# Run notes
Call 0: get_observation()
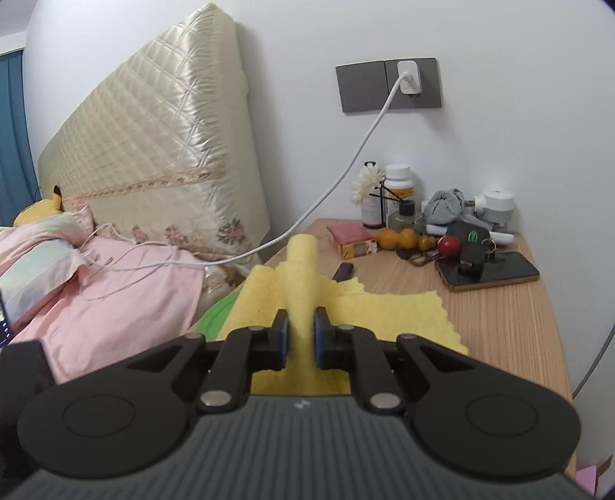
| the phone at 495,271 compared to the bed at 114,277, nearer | phone |
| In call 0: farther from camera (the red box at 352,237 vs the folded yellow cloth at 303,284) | red box |
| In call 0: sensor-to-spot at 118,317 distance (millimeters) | 369 |
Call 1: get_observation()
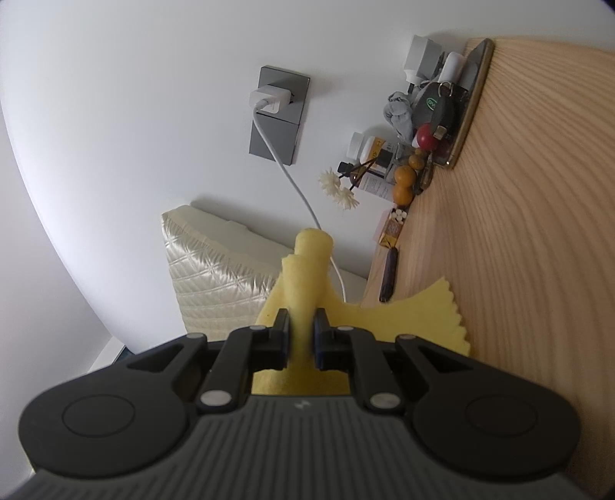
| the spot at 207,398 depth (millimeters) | 54 |
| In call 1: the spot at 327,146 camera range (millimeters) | 460 |
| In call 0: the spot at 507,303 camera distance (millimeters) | 251 |
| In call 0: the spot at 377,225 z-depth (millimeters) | 473 |
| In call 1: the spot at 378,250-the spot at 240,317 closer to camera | spot at 378,250 |
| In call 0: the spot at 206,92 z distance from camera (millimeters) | 432 |
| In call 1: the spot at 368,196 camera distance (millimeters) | 495 |
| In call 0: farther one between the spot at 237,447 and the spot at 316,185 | spot at 316,185 |
